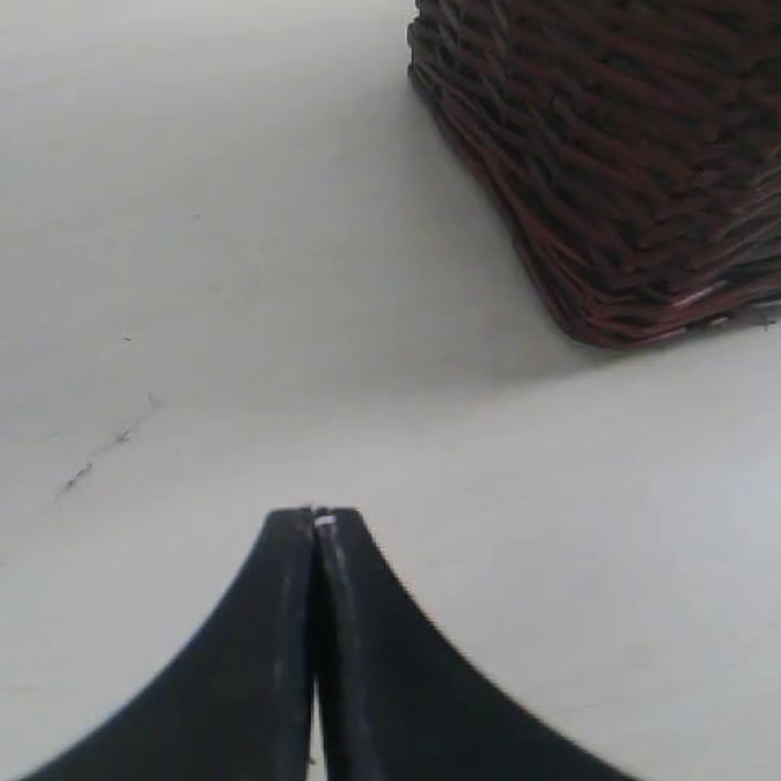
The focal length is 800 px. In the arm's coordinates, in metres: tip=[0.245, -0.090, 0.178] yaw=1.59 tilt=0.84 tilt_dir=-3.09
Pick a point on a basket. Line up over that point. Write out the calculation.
Basket: pixel (637, 147)
Spot straight below the gripper: (330, 692)
Error right in the picture: about 0.115 m
Error up in the picture: about 0.181 m
Picture right, in the arm's axes = (cos(yaw), sin(yaw)) = (cos(1.59), sin(1.59)) = (-0.019, 1.000)
Picture up, in the arm's axes = (-sin(yaw), cos(yaw)) = (-1.000, -0.019)
Move = error right * picture right + error up * picture up = 0.115 * (-0.019, 1.000) + 0.181 * (-1.000, -0.019) = (-0.183, 0.112) m
New position = tip + move = (0.245, -0.090) + (-0.183, 0.112) = (0.062, 0.022) m
Length of the move = sqrt((-0.183)^2 + 0.112^2) = 0.215 m
Lined up before the move (within 0.02 m)? 0.215 >= 0.02, so no
